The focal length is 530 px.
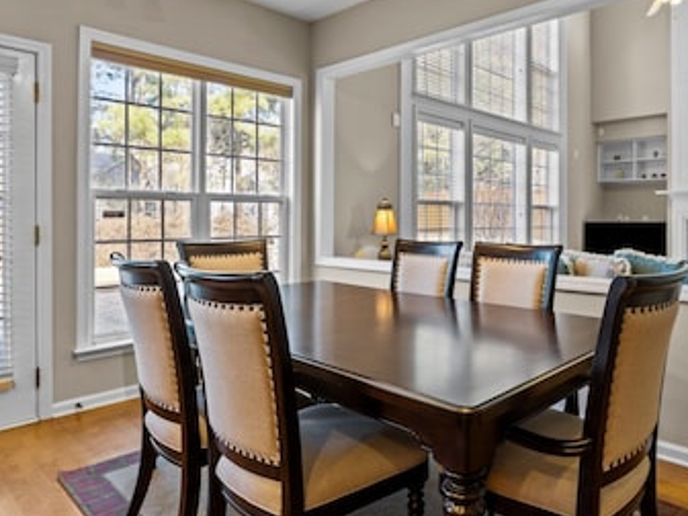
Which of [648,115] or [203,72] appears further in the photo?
[648,115]

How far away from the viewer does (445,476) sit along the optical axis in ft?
4.07

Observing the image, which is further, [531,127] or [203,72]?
[531,127]

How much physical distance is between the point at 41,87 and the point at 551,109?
18.7 feet

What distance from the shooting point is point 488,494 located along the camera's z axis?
1.45 metres

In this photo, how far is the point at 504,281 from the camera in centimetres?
237

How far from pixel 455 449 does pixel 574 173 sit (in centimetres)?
681

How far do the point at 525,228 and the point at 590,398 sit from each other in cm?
549

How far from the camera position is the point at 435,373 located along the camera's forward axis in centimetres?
139

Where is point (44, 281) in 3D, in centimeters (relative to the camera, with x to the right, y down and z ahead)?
(-161, 11, 341)

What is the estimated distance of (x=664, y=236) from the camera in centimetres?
653

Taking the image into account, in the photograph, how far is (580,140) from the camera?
709cm

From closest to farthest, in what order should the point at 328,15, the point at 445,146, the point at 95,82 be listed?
the point at 95,82, the point at 328,15, the point at 445,146

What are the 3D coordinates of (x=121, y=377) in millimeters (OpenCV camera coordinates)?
(-1312, 724, 3749)

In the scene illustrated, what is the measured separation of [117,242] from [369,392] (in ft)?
9.02

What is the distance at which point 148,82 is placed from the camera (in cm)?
371

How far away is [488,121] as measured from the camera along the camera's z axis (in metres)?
5.65

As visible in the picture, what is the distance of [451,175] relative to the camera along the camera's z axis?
539 cm

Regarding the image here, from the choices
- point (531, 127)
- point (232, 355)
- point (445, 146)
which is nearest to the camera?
point (232, 355)

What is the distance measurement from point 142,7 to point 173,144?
0.87m

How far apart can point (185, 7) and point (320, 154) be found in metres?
1.36

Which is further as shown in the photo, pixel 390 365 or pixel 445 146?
pixel 445 146

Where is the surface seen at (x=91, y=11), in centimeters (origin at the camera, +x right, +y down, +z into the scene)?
(-145, -149, 343)
